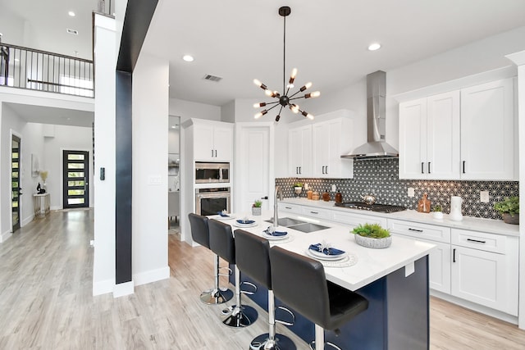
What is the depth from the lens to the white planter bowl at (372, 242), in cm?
175.2
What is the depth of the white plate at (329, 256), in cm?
150.5
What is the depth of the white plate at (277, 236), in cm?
195.6
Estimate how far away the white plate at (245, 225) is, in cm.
244.8
